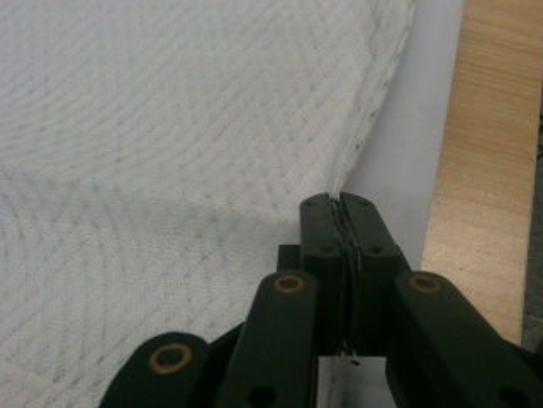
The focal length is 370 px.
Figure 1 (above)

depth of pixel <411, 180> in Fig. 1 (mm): 137
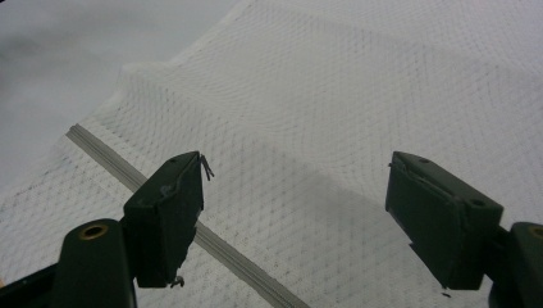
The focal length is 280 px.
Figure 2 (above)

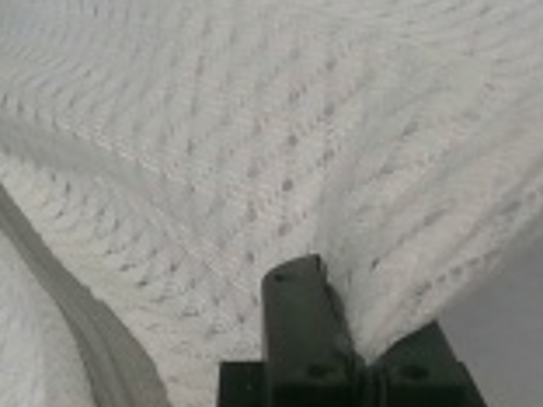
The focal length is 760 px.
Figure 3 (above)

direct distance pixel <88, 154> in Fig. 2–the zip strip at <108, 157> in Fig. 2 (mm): 16
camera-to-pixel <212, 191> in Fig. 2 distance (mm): 177
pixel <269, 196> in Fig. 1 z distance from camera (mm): 123
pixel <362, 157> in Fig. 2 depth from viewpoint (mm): 182
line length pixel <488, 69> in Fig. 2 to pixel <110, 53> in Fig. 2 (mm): 333
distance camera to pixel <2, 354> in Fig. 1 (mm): 131
